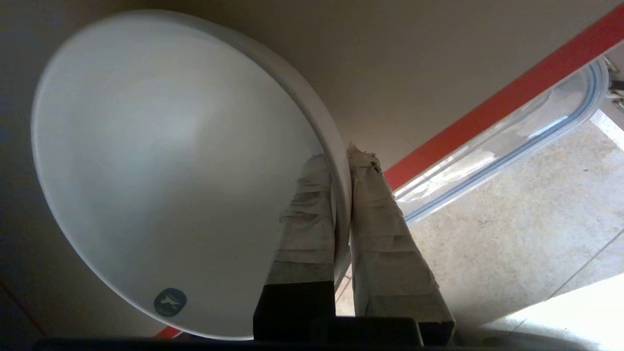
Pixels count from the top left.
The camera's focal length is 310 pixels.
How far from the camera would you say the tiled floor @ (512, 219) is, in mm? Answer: Roughly 570 millimeters.
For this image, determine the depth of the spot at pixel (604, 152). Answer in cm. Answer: Its depth is about 48.8 centimeters.
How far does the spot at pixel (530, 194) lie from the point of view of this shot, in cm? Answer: I'd say 54.6 centimeters.
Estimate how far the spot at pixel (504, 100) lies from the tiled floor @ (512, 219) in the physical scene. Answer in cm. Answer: They're about 55.5 centimeters apart.
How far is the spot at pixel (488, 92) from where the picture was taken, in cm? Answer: About 11.3 centimeters.
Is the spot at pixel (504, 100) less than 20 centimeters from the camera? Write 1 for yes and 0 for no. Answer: 1
